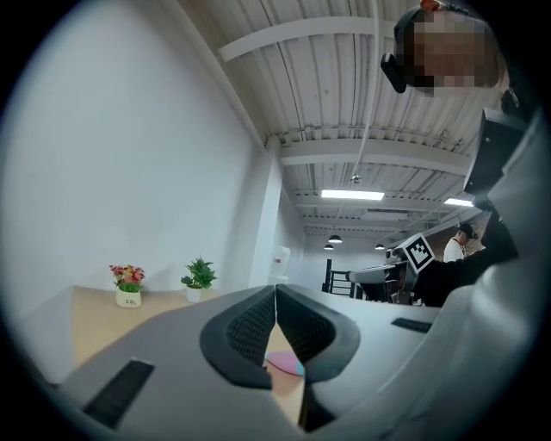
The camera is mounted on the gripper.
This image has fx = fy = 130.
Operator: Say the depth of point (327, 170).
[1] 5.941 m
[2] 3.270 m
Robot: [2]
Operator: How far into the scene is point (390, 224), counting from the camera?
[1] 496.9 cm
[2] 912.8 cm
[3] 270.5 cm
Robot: [1]
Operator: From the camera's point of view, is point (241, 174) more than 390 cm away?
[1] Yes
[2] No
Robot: [2]
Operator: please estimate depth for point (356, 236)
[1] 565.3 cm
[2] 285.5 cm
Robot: [1]
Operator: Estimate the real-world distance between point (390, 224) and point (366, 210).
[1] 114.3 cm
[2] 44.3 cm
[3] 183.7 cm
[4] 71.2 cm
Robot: [3]
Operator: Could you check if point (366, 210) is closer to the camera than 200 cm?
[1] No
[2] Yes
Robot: [1]
